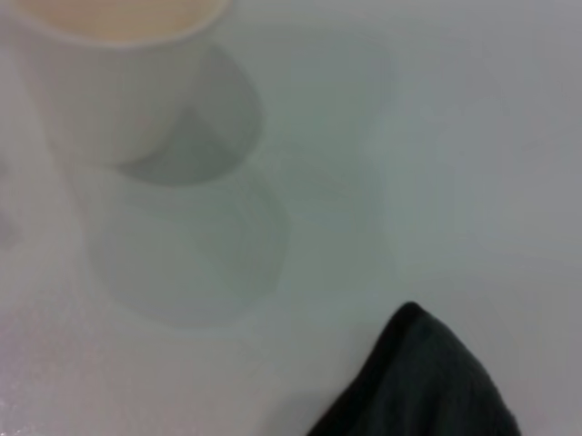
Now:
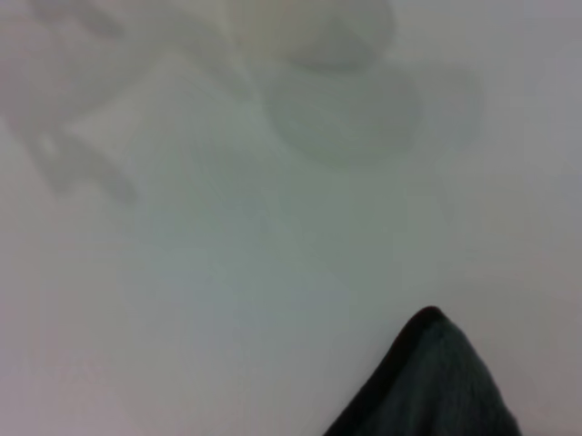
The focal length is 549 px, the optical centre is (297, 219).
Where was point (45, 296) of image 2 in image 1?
out of view
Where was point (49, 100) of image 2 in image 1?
out of view
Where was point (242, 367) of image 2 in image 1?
out of view
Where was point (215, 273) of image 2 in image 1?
out of view
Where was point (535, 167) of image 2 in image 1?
[434, 283]
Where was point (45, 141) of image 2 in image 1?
out of view
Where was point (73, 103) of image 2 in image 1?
out of view
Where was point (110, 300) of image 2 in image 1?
out of view
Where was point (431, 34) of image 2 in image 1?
[320, 118]
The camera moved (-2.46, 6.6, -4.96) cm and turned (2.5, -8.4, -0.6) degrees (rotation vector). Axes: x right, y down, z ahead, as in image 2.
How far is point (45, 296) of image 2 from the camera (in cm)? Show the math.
In image 1: out of view, so can't triangulate
Estimated depth ≈ 21.7 cm
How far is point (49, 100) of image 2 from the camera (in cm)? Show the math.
In image 1: out of view, so can't triangulate
Estimated depth ≈ 25.3 cm
